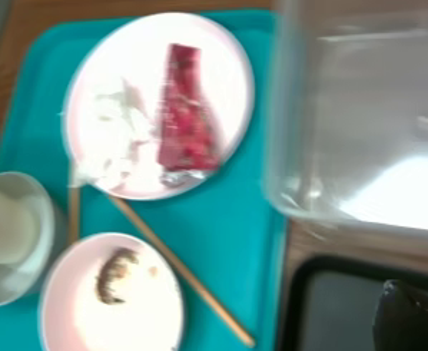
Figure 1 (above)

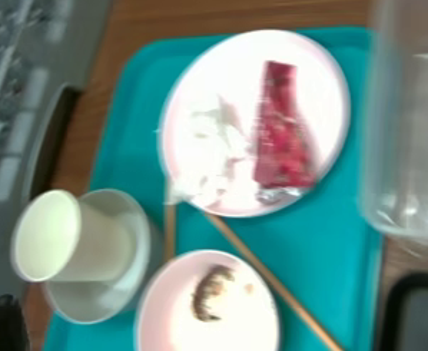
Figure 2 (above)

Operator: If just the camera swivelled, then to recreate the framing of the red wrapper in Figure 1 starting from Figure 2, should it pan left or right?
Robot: right
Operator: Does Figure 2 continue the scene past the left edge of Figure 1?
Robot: yes
